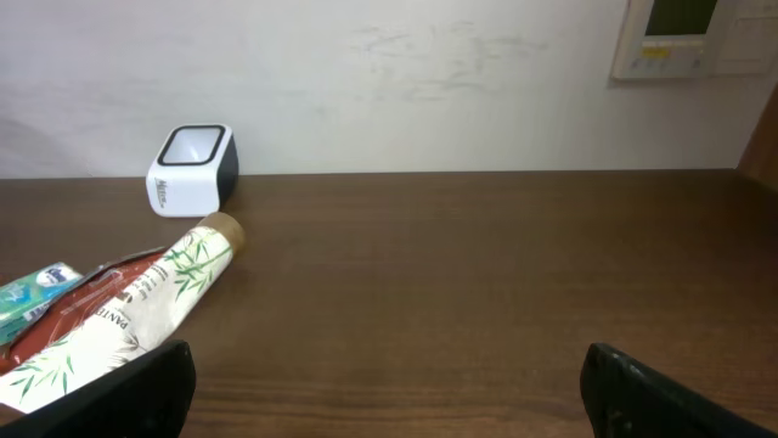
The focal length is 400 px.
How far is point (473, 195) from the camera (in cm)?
55.9
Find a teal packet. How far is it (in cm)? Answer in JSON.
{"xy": [28, 296], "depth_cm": 33.6}
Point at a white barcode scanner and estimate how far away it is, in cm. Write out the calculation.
Position in the image: (192, 172)
Edges: (150, 170), (237, 170)
Size in the image = 237 − 150 = 87 px
Real size ≈ 11.4 cm
Depth = focal length × real size / size in the image = 400 × 11.4 / 87 = 52.4 cm
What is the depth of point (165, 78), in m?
0.563
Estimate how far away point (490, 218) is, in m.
0.501
